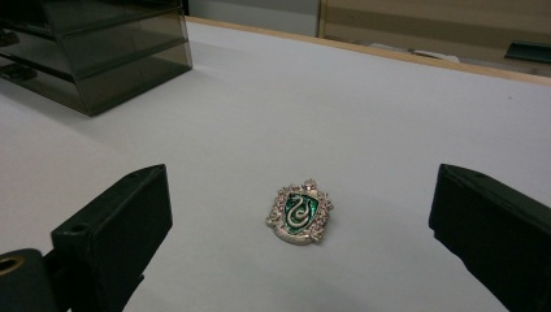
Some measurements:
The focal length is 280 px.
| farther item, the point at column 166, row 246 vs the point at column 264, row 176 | The point at column 264, row 176. |
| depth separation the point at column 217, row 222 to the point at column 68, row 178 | 0.030 metres. |
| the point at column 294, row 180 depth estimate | 0.189 metres. |
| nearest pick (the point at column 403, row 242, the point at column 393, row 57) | The point at column 403, row 242. |
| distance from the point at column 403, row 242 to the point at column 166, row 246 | 0.126 metres. |
